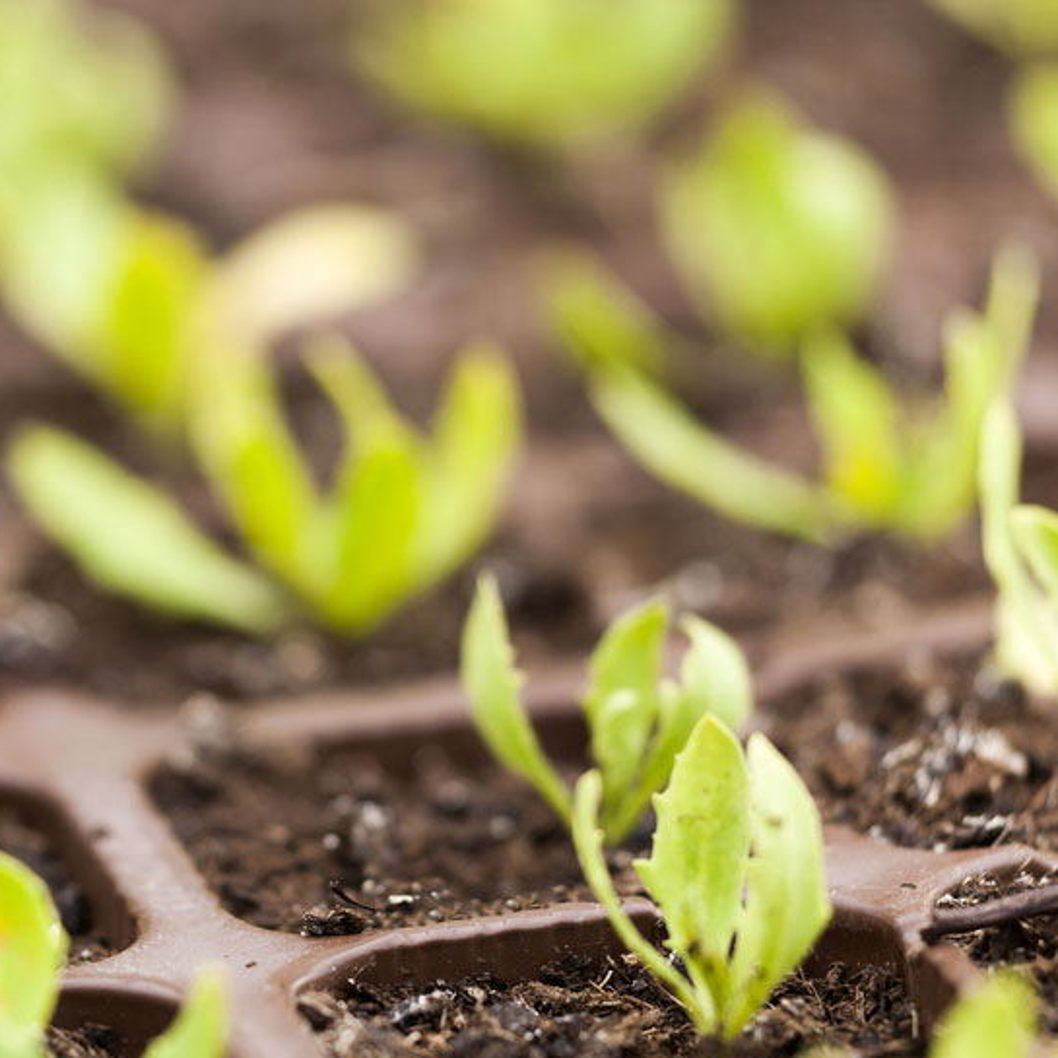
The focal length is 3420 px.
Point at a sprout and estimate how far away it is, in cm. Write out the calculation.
Pixel: (280, 501)
Endpoints: (47, 532), (509, 462)
Span in pixels = sqrt((509 - 47)^2 + (532 - 462)^2) = 467 px
Real span: about 3.7 cm
Distance from the camera = focal length * real span / span in pixels = 3420 * 3.7 / 467 = 27.1 cm
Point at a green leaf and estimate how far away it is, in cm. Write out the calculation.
Pixel: (136, 536)
Endpoints: (10, 451), (274, 631)
Span in pixels = sqrt((274 - 10)^2 + (631 - 451)^2) = 320 px
Real span: about 2.5 cm
Distance from the camera = focal length * real span / span in pixels = 3420 * 2.5 / 320 = 26.7 cm
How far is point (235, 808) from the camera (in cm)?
24.5
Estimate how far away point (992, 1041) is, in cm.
18.8
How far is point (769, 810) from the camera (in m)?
0.208
